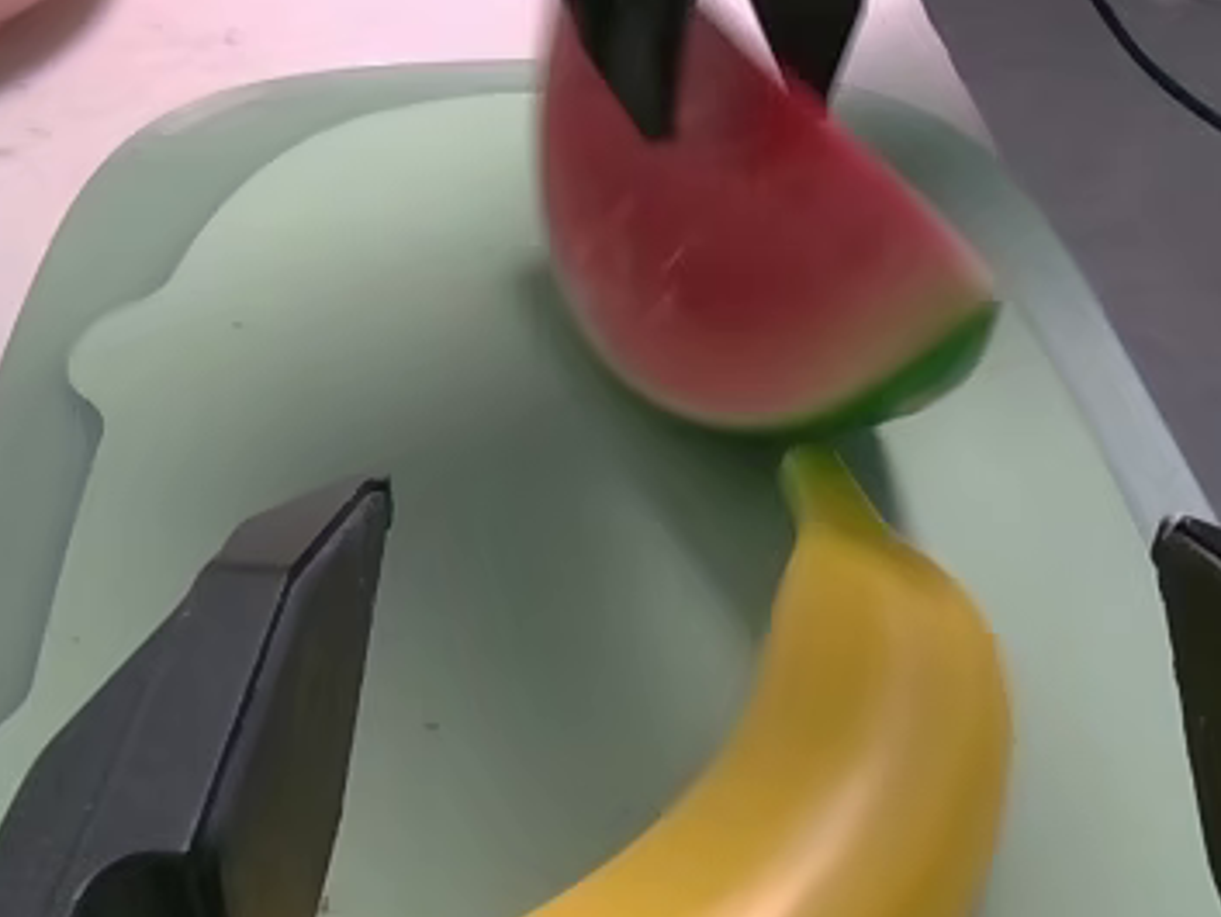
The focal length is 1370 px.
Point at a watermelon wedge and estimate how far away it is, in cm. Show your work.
Location: (755, 275)
Edge pixels: (610, 361), (831, 123)
Apparent size = sqrt((831 - 610)^2 + (361 - 123)^2) = 325 px
True size: about 5.9 cm
Depth = focal length * true size / apparent size = 1370 * 5.9 / 325 = 24.9 cm
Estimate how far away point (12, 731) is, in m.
0.200
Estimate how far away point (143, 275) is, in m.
0.282
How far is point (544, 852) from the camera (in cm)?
19.2
